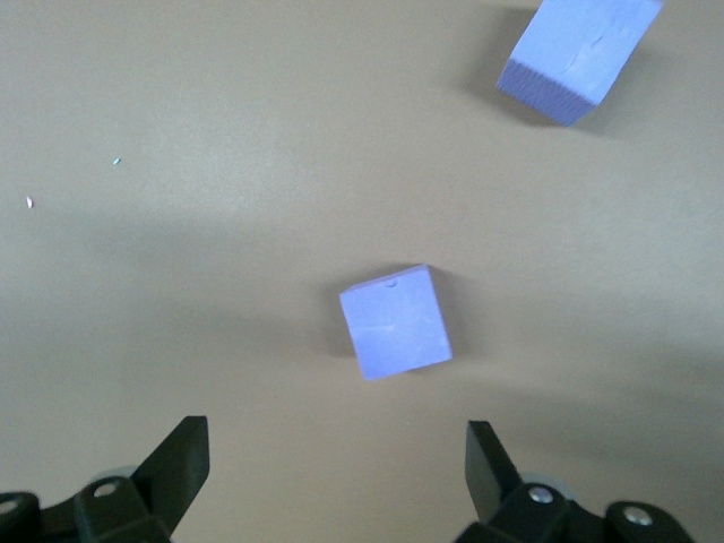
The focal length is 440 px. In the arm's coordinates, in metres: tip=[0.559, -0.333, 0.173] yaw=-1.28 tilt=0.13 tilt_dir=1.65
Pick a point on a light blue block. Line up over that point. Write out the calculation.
Light blue block: at (396, 325)
Spot straight below the gripper: (373, 360)
Offset right in the picture: about 0.016 m
Offset up in the picture: about 0.022 m
Picture right, in the arm's axes = (cos(yaw), sin(yaw)) = (cos(-1.28), sin(-1.28)) = (0.287, -0.958)
Picture up, in the arm's axes = (-sin(yaw), cos(yaw)) = (0.958, 0.287)
Move = offset right * picture right + offset up * picture up = 0.016 * (0.287, -0.958) + 0.022 * (0.958, 0.287) = (0.026, -0.009) m
New position = tip + move = (0.559, -0.333) + (0.026, -0.009) = (0.585, -0.342) m
Distance to move = sqrt(0.026^2 + (-0.009)^2) = 0.028 m
Already lined up (within 0.02 m)? 0.028 >= 0.02, so no
